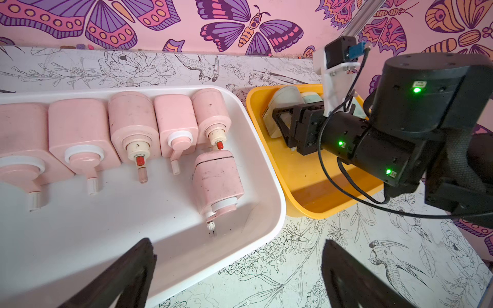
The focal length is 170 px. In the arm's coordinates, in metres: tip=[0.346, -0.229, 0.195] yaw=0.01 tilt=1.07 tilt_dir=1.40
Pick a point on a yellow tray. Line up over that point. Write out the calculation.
Yellow tray: pixel (315, 200)
Going straight down, the gripper lands at: (197, 261)
Offset right in the image ≈ 0.218 m
Offset up in the image ≈ 0.098 m
Image right, in the arm's axes = (cos(yaw), sin(yaw)) = (cos(0.01), sin(0.01)) = (1.000, 0.010)
Image up, in the arm's axes = (-sin(yaw), cos(yaw)) = (-0.010, 1.000)
Move = offset right × image right + offset up × image up = 0.218 × (1.000, 0.010) + 0.098 × (-0.010, 1.000) = (0.217, 0.100) m
Goal = tip + move = (0.346, -0.229) + (0.217, 0.100) = (0.563, -0.129) m
Length of the move = √(0.217² + 0.100²) = 0.239 m
Lined up before moving (within 0.02 m)? 0.239 ≥ 0.02, so no
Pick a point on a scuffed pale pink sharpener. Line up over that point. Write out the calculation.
Scuffed pale pink sharpener: pixel (81, 145)
Going straight down, the gripper lands at: (197, 261)
Offset right in the image ≈ -0.149 m
Offset up in the image ≈ 0.098 m
Image right, in the arm's axes = (cos(yaw), sin(yaw)) = (cos(0.01), sin(0.01)) = (1.000, 0.010)
Image up, in the arm's axes = (-sin(yaw), cos(yaw)) = (-0.010, 1.000)
Move = offset right × image right + offset up × image up = -0.149 × (1.000, 0.010) + 0.098 × (-0.010, 1.000) = (-0.150, 0.097) m
Goal = tip + move = (0.346, -0.229) + (-0.150, 0.097) = (0.196, -0.132) m
Length of the move = √((-0.150)² + 0.097²) = 0.179 m
Lined up before moving (within 0.02 m)? 0.179 ≥ 0.02, so no
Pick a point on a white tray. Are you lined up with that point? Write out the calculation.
White tray: pixel (60, 243)
Going straight down, the gripper lands at: (197, 261)
Offset right in the image ≈ -0.163 m
Offset up in the image ≈ 0.016 m
Image right, in the arm's axes = (cos(yaw), sin(yaw)) = (cos(0.01), sin(0.01)) = (1.000, 0.010)
Image up, in the arm's axes = (-sin(yaw), cos(yaw)) = (-0.010, 1.000)
Move = offset right × image right + offset up × image up = -0.163 × (1.000, 0.010) + 0.016 × (-0.010, 1.000) = (-0.163, 0.014) m
Goal = tip + move = (0.346, -0.229) + (-0.163, 0.014) = (0.183, -0.215) m
Length of the move = √((-0.163)² + 0.014²) = 0.164 m
Lined up (within 0.02 m)? 0.164 ≥ 0.02, so no
